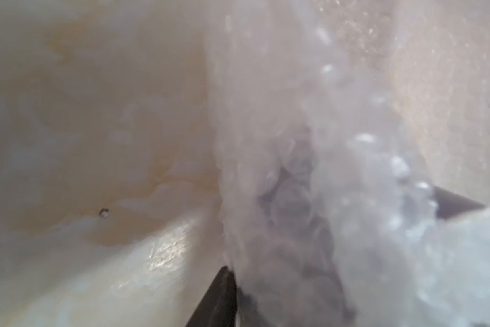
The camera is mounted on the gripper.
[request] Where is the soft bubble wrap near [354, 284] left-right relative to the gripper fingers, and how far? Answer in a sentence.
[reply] I'd say 2.4 cm to the right.
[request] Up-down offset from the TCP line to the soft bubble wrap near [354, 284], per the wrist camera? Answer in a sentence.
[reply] Shift 1.1 cm up to line up.
